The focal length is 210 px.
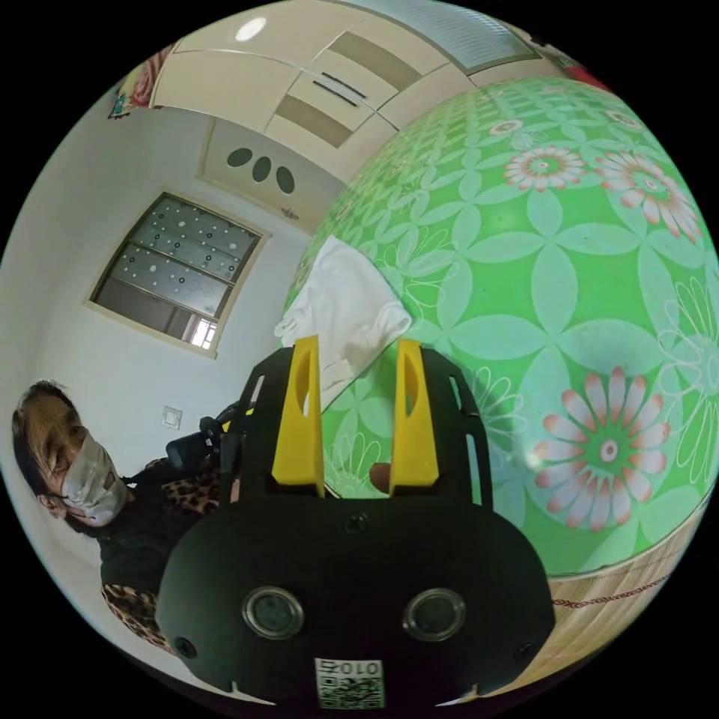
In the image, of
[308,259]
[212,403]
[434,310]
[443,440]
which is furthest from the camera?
[212,403]

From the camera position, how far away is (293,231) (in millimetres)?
1842

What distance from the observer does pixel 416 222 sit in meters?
0.205

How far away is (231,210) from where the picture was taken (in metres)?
1.478

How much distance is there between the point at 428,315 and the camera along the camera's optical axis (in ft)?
0.512

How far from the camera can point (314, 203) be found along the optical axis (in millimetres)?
1513

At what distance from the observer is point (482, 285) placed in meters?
0.124

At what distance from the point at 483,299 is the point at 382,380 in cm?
10.1

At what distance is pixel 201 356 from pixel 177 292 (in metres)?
0.616

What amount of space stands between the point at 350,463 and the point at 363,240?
0.310m

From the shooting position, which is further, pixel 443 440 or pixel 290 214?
pixel 290 214

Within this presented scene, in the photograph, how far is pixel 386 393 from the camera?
0.554 feet

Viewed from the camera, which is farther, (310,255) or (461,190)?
(310,255)

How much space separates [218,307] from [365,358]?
6.164 feet

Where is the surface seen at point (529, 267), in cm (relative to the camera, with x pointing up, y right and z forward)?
(6.3, 10.8, 9.7)

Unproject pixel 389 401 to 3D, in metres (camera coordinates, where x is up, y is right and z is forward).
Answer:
(-0.026, 0.024, 0.164)

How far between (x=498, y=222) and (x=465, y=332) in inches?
3.95

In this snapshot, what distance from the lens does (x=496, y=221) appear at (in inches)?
4.80

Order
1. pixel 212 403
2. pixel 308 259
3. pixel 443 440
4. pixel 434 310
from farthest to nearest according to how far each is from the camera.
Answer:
1. pixel 212 403
2. pixel 308 259
3. pixel 434 310
4. pixel 443 440

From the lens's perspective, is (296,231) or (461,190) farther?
(296,231)

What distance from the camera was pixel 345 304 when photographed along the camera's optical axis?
0.263 metres

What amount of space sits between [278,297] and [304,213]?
33.74 inches

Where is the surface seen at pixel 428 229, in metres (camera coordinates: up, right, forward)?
(0.143, 0.071, 0.184)
